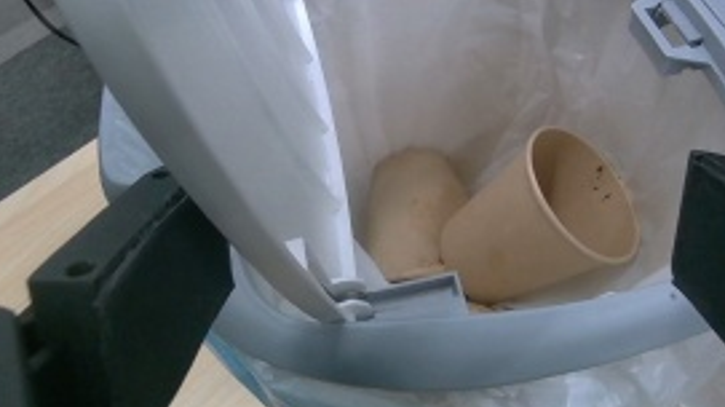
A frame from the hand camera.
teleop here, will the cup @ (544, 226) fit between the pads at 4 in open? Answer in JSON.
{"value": true}
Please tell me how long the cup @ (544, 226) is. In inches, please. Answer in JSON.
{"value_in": 3.9}
